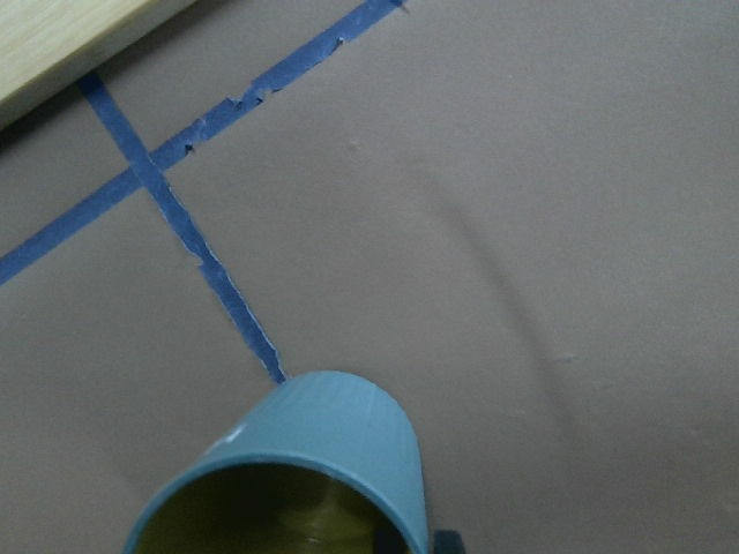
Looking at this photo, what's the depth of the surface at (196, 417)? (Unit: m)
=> 0.234 m
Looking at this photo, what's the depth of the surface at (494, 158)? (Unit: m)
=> 0.220 m
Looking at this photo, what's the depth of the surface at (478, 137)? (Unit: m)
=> 0.220 m
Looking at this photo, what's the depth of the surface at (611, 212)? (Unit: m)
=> 0.218 m
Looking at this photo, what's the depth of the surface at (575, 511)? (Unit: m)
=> 0.225 m
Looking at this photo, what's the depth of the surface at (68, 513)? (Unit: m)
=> 0.240 m
